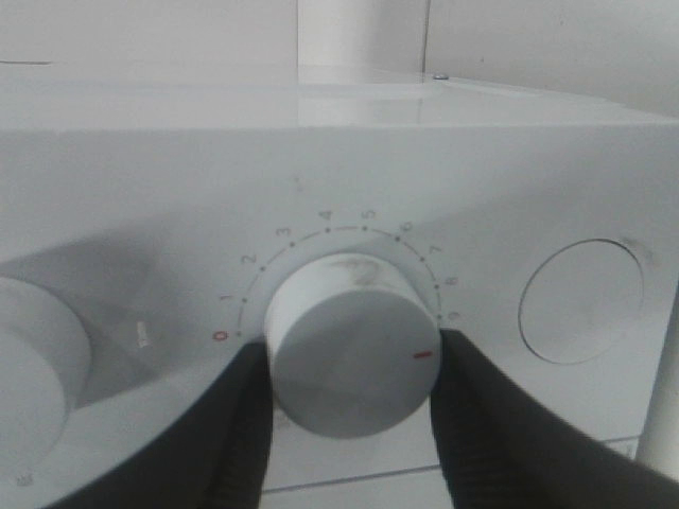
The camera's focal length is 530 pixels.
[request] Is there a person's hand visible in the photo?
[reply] No, there is not.
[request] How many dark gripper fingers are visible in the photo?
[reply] There are two dark gripper fingers visible.
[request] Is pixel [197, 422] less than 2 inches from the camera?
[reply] no
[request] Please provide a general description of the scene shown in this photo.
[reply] The photo shows a close view of a white control panel, apparently on an appliance, with a round white knob surrounded by a printed numbered scale. Two dark gripper fingers reach in from the bottom edge on either side of the knob. Another pale knob is partly visible at the left, and a flat circular feature is set into the panel at the right.
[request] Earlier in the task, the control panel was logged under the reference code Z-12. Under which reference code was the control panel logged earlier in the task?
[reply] The control panel was logged under the reference code Z-12.
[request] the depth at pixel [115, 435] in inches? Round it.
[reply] 5 inches, roughly.
